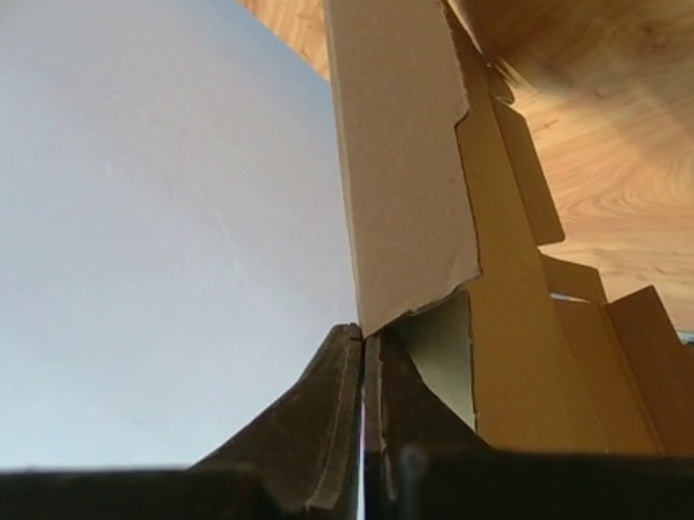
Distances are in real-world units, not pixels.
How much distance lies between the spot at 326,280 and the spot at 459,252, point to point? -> 66.5 cm
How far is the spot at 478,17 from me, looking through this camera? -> 44.0 cm
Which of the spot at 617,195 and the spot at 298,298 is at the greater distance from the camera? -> the spot at 298,298
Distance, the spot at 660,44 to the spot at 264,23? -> 46.2 cm
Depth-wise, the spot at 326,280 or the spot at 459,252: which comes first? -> the spot at 459,252
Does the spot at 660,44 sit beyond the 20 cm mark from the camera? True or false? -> true
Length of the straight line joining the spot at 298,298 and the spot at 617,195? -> 38.8 cm
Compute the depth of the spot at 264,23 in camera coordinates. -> 71.9 cm
